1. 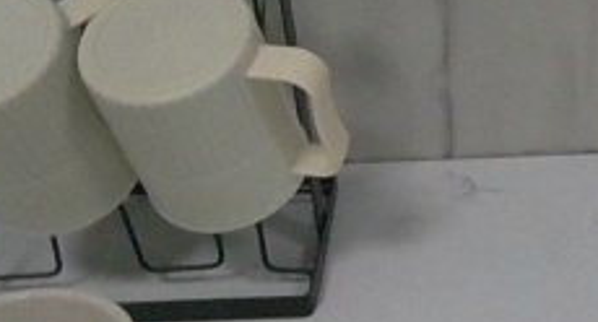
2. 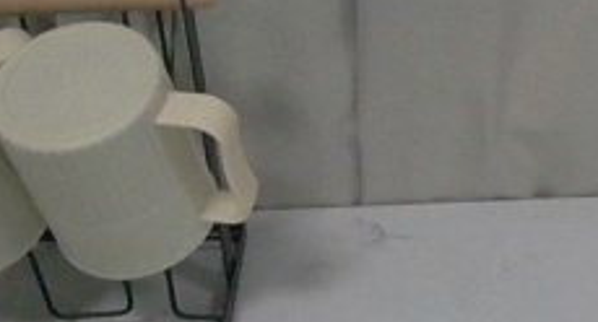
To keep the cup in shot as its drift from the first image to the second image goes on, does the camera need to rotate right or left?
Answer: left
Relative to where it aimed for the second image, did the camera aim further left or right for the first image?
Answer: left
